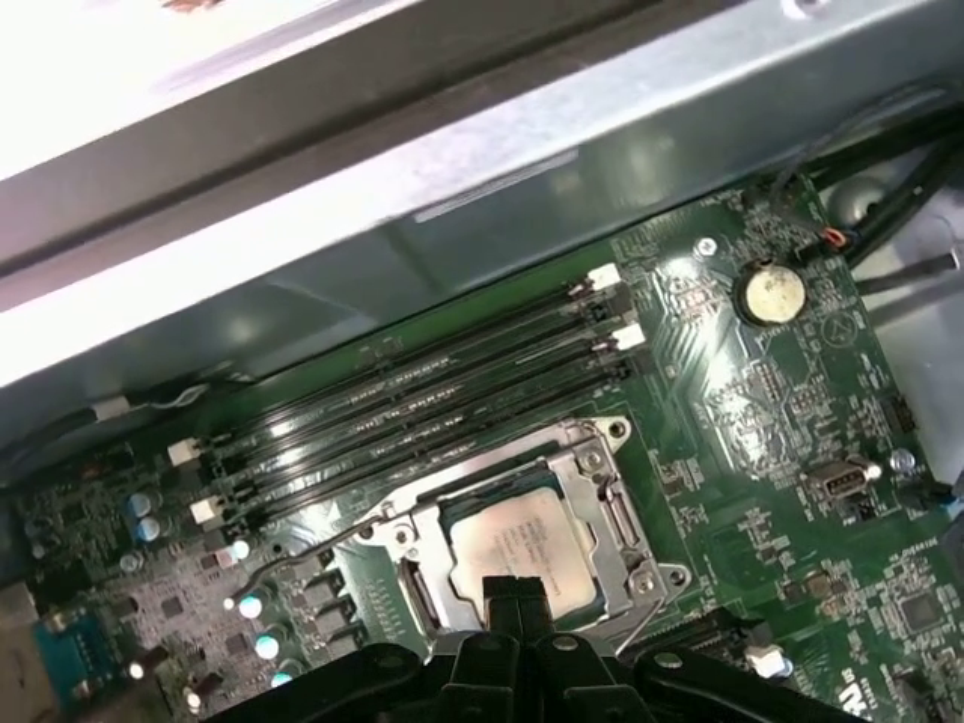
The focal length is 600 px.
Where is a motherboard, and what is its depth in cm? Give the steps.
Location: (660, 422)
Endpoints: (83, 455), (922, 455)
Span in the image = 922 - 83 = 839 px
Real span: about 29.5 cm
Depth = focal length * real span / span in the image = 600 * 29.5 / 839 = 21.1 cm
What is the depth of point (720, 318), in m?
0.207
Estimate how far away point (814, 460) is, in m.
0.207
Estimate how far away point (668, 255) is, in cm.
20.7
